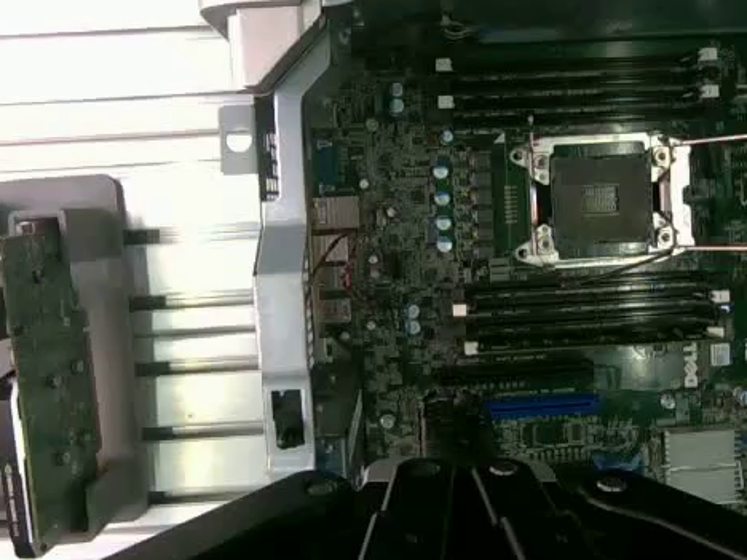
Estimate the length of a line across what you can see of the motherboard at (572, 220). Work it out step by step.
Physical span ≈ 24.3 cm
Edges: (571, 43), (575, 464)
Apparent span = sqrt((575 - 571)^2 + (464 - 43)^2) = 421 px
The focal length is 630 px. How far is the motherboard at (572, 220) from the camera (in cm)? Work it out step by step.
Distance = focal length * physical span / apparent span = 630 * 24.3 / 421 = 36.4 cm
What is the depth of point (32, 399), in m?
0.299
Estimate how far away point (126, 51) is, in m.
0.370
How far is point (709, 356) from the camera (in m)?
0.367
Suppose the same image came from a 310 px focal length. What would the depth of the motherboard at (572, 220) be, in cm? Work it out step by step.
Distance = focal length * physical span / apparent span = 310 * 24.3 / 421 = 17.9 cm
